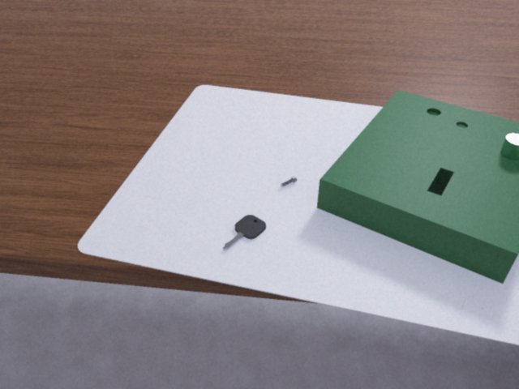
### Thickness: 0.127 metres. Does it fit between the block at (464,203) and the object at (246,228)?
no

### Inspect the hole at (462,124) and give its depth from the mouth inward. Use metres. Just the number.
0.003

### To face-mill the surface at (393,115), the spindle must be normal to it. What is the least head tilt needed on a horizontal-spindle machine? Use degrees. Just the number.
90

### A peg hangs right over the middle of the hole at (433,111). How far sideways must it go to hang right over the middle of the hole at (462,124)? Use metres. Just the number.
0.038

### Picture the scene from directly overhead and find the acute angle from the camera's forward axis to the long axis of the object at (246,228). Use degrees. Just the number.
40

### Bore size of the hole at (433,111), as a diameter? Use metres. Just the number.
0.017

